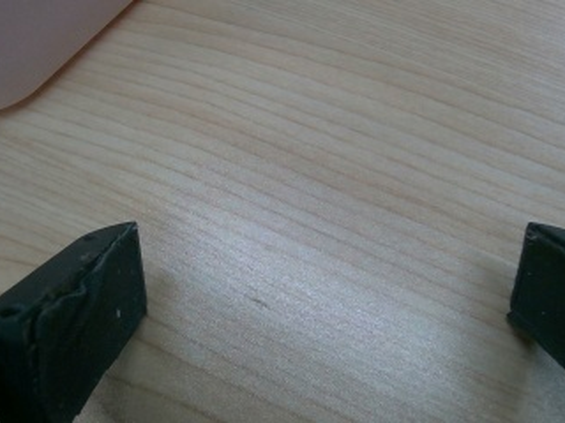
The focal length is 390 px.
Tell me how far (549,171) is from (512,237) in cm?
2.7

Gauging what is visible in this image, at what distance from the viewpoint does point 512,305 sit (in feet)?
0.307

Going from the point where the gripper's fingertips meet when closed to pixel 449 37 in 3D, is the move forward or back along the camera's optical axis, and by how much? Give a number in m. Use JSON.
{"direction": "forward", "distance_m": 0.025}

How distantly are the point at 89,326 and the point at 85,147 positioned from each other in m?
0.074

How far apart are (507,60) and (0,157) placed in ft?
0.560

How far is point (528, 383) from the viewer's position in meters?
0.090

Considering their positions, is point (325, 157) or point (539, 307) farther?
point (325, 157)

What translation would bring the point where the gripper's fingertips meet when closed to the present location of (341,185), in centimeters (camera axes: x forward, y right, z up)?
(0.2, 0.5, 1.4)

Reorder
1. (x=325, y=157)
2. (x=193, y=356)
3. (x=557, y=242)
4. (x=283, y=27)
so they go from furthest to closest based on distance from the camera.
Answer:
1. (x=283, y=27)
2. (x=325, y=157)
3. (x=193, y=356)
4. (x=557, y=242)

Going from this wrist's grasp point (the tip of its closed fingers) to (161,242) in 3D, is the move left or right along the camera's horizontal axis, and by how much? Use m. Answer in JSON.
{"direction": "left", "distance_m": 0.046}

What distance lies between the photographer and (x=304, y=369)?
0.306 ft

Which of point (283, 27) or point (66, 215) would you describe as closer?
point (66, 215)

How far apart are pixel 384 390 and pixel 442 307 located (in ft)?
0.085

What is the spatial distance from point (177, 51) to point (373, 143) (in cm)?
7.7

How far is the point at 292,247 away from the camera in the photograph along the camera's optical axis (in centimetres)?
10.6

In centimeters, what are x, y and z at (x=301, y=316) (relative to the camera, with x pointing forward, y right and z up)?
(9.9, 0.5, -2.7)

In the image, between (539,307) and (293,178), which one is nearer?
(539,307)

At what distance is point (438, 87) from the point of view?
5.05 inches

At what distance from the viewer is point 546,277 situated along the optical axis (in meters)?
0.074

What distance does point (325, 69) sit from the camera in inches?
5.21

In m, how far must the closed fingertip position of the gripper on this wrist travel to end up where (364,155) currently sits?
0.028

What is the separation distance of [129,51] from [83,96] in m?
0.023

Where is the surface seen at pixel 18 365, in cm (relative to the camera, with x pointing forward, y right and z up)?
(5.3, -3.6, -2.1)

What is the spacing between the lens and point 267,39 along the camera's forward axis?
0.456 feet

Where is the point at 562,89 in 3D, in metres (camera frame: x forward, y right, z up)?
(0.127, 0.095, 0.042)

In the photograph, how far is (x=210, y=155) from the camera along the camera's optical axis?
0.390ft

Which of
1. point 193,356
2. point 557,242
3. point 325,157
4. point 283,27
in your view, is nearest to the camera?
point 557,242
